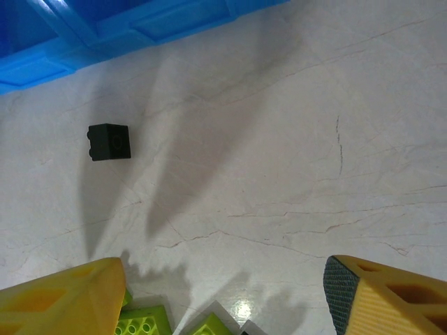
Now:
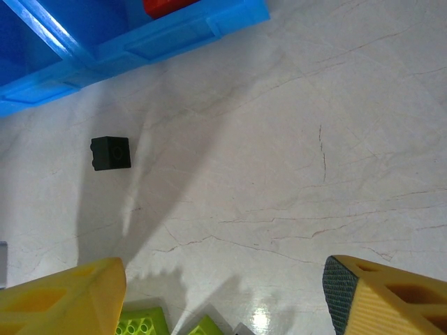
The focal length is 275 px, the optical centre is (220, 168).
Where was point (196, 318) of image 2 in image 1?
[201, 316]
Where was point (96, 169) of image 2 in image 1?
[93, 159]
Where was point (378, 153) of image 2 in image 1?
[397, 146]
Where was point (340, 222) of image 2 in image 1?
[356, 217]
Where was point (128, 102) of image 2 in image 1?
[128, 87]
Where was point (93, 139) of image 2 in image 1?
[90, 127]
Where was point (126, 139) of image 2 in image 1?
[126, 127]
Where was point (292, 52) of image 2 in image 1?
[310, 38]
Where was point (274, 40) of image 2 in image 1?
[290, 24]
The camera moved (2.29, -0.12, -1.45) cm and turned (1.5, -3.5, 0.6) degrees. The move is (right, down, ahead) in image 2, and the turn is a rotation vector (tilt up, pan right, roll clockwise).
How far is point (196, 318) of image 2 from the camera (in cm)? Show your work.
Same point in image 1: (201, 316)
Lens distortion: small
Without the rotation = (201, 316) rotated by (-1.5, 3.5, -0.6) degrees = (219, 325)
Parallax in x = 219 − 196 = 23 px
Pixels from centre = 219 − 220 = -1 px
Depth = (focal length × move right − pixels from centre × move ahead) / parallax = (275 × 2.29 − (-1) × (-1.45)) / 23 = (629.75 − 1.45) / 23 = 628.3 / 23 = 27.3 cm
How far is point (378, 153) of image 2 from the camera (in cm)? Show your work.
Same point in image 1: (397, 146)
Lens distortion: small
Without the rotation = (397, 146) rotated by (-1.5, 3.5, -0.6) degrees = (421, 150)
Parallax in x = 421 − 378 = 43 px
Pixels from centre = 421 − 220 = 201 px
Depth = (focal length × move right − pixels from centre × move ahead) / parallax = (275 × 2.29 − 201 × (-1.45)) / 43 = (629.75 − (-291.45)) / 43 = 921.2 / 43 = 21.4 cm
